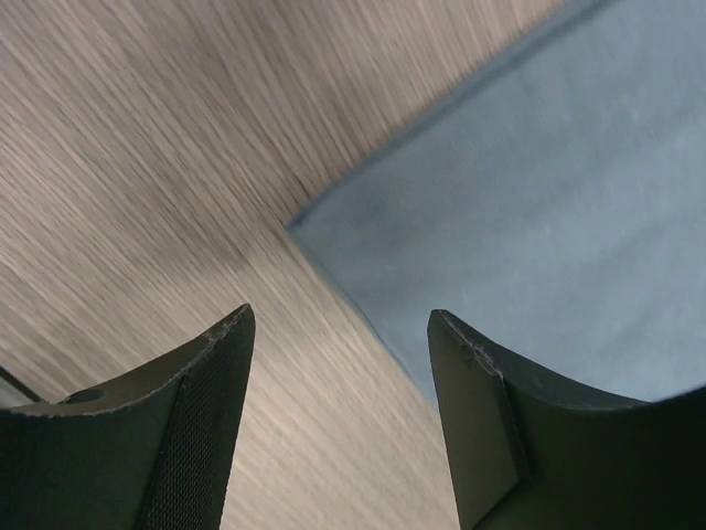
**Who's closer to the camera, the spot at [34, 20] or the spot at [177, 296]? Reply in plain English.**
It looks like the spot at [34, 20] is nearer.

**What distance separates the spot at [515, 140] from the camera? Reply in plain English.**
About 16.8 cm.

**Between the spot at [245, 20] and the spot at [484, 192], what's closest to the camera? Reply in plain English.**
The spot at [245, 20] is closer.

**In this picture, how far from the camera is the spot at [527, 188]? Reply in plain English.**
That's 17.7 cm.

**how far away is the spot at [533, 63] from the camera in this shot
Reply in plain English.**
Depth: 15.8 cm.

